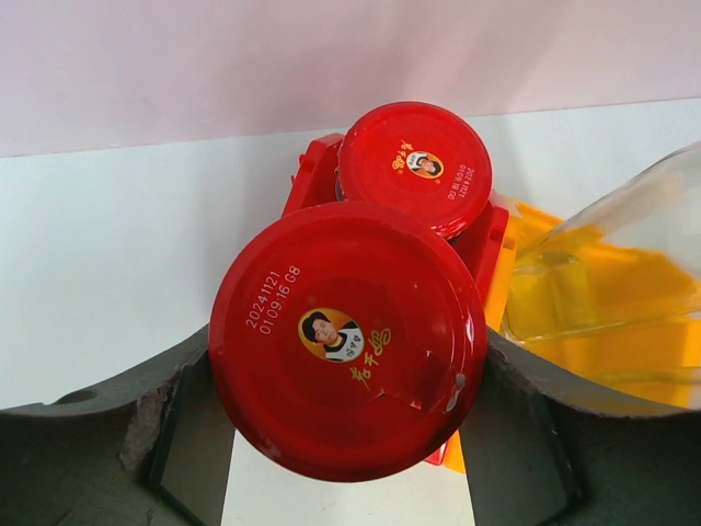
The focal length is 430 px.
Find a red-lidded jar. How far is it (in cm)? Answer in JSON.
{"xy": [348, 329], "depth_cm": 9.8}
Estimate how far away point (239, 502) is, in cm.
26.1
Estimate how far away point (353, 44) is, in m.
0.252
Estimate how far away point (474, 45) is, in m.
0.268
